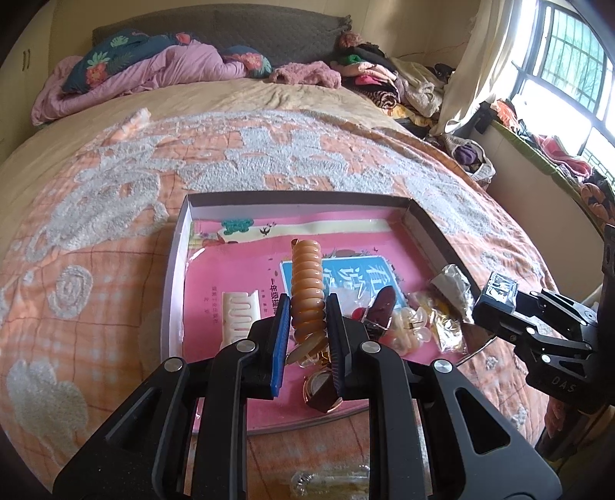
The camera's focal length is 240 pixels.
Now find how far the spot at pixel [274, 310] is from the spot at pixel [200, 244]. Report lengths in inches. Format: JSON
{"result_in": 4.2}
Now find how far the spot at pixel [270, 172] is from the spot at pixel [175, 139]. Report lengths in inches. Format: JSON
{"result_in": 9.4}
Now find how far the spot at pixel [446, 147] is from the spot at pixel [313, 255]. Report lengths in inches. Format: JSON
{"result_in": 63.0}
